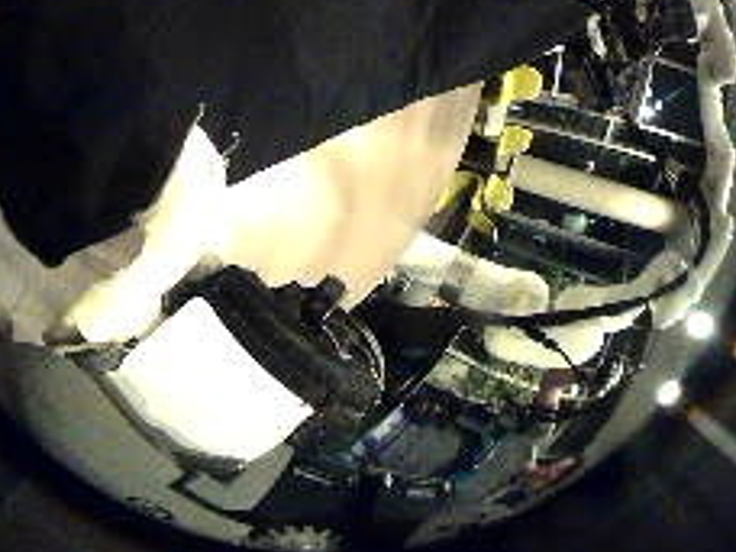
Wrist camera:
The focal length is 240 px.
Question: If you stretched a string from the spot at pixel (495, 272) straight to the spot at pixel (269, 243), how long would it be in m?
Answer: Best guess: 0.428 m.

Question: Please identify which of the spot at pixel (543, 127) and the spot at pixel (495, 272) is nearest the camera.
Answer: The spot at pixel (495, 272) is closer to the camera.

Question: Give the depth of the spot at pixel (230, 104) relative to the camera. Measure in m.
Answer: About 0.085 m from the camera.

